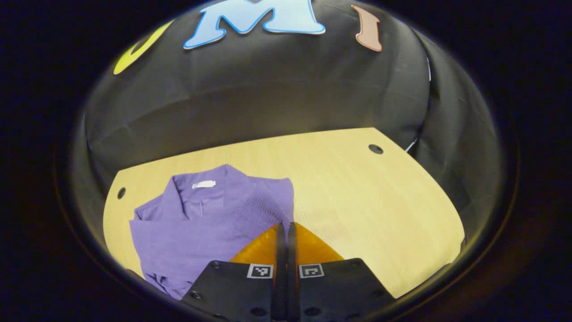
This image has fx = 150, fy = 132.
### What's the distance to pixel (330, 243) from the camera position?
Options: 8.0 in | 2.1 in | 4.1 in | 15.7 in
8.0 in

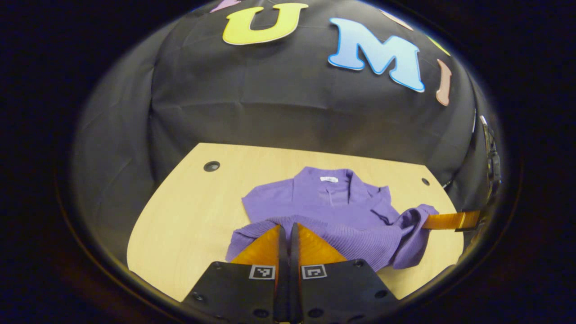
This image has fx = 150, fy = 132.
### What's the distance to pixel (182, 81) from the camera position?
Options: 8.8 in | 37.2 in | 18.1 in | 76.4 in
18.1 in

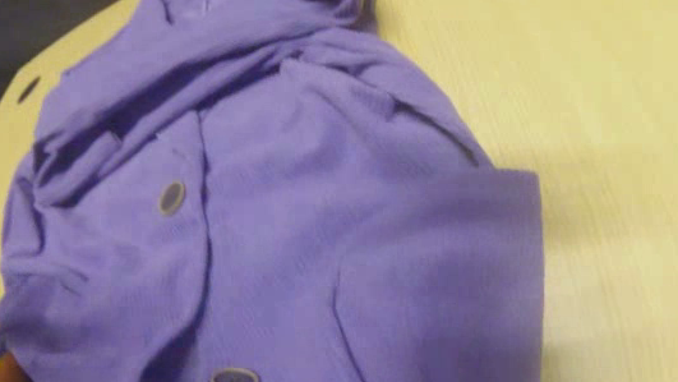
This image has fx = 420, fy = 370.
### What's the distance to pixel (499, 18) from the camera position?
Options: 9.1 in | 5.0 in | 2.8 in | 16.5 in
9.1 in

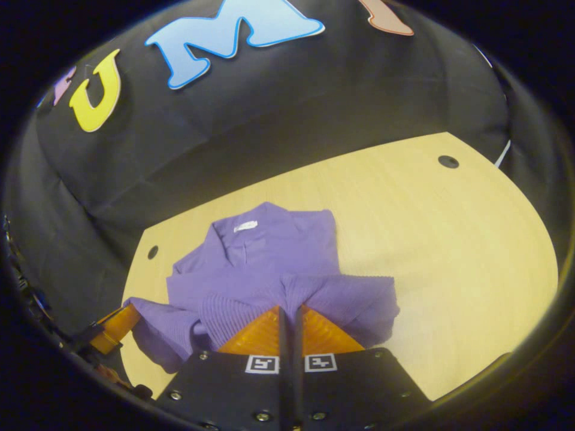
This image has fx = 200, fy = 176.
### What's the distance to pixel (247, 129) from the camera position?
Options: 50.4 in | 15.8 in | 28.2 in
15.8 in

